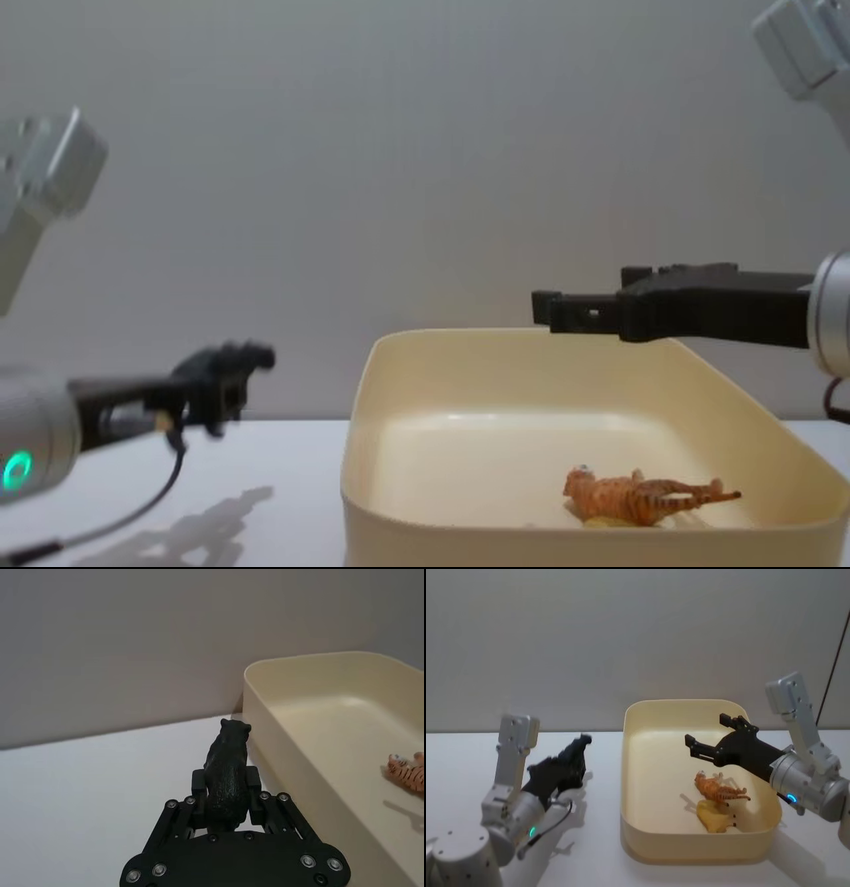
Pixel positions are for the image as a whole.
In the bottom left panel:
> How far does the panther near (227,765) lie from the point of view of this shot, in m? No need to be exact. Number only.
0.16
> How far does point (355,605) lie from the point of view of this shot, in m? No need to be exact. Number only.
0.35
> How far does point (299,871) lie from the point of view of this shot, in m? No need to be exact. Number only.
0.10
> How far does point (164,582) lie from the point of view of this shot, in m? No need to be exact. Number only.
0.26
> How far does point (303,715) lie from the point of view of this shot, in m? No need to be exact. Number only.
0.38
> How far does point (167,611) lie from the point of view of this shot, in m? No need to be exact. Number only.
0.27
